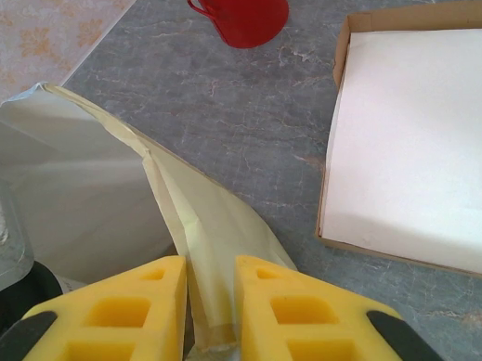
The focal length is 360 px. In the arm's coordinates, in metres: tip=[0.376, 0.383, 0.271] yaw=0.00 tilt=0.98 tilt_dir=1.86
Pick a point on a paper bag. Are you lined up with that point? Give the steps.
Paper bag: pixel (104, 198)
Spot straight below the gripper: (211, 271)
Error right in the picture ~ -0.132 m
Error up in the picture ~ 0.067 m
Picture right, in the arm's axes = (cos(yaw), sin(yaw)) = (cos(0.00), sin(0.00)) = (1.000, 0.000)
Picture up, in the arm's axes = (-sin(yaw), cos(yaw)) = (0.000, 1.000)
Move = error right * picture right + error up * picture up = -0.132 * (1.000, 0.000) + 0.067 * (0.000, 1.000) = (-0.132, 0.067) m
Goal = tip + move = (0.376, 0.383) + (-0.132, 0.067) = (0.244, 0.450) m
Length of the move = sqrt((-0.132)**2 + 0.067**2) = 0.148 m
Lined up (within 0.02 m)? 0.148 >= 0.02, so no
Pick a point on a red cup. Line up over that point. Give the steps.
Red cup: pixel (244, 1)
Spot straight below the gripper: (211, 271)
Error right in the picture ~ -0.036 m (as if seen from straight overhead; perspective puts the point's pixel right of the landing spot)
Error up in the picture ~ 0.281 m
Picture right, in the arm's axes = (cos(yaw), sin(yaw)) = (cos(0.00), sin(0.00)) = (1.000, 0.000)
Picture up, in the arm's axes = (-sin(yaw), cos(yaw)) = (0.000, 1.000)
Move = error right * picture right + error up * picture up = -0.036 * (1.000, 0.000) + 0.281 * (0.000, 1.000) = (-0.036, 0.281) m
Goal = tip + move = (0.376, 0.383) + (-0.036, 0.281) = (0.340, 0.664) m
Length of the move = sqrt((-0.036)**2 + 0.281**2) = 0.283 m
Lined up to begin with (within 0.02 m)? 0.283 >= 0.02, so no
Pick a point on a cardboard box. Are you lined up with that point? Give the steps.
Cardboard box: pixel (481, 13)
Spot straight below the gripper: (211, 271)
Error right in the picture ~ 0.158 m
Error up in the picture ~ 0.215 m
Picture right, in the arm's axes = (cos(yaw), sin(yaw)) = (cos(0.00), sin(0.00)) = (1.000, 0.000)
Picture up, in the arm's axes = (-sin(yaw), cos(yaw)) = (0.000, 1.000)
Move = error right * picture right + error up * picture up = 0.158 * (1.000, 0.000) + 0.215 * (0.000, 1.000) = (0.158, 0.215) m
Goal = tip + move = (0.376, 0.383) + (0.158, 0.215) = (0.534, 0.598) m
Length of the move = sqrt(0.158**2 + 0.215**2) = 0.267 m
Lined up (within 0.02 m)? 0.267 >= 0.02, so no
